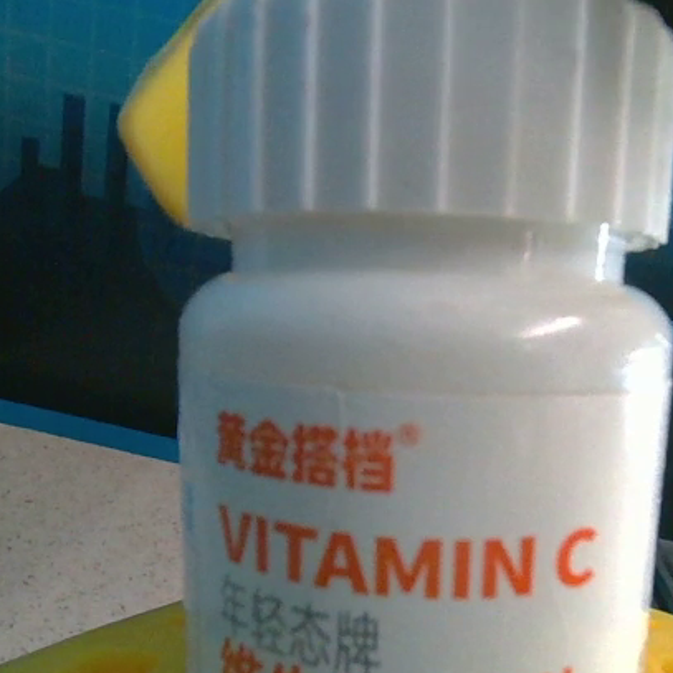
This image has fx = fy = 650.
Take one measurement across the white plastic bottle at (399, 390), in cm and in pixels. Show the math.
Physical size ≈ 4.2 cm
Edges: (181, 390), (668, 390)
Size in pixels = 668 - 181 = 487 px
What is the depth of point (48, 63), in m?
0.563
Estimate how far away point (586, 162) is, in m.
0.051
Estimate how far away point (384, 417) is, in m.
0.047
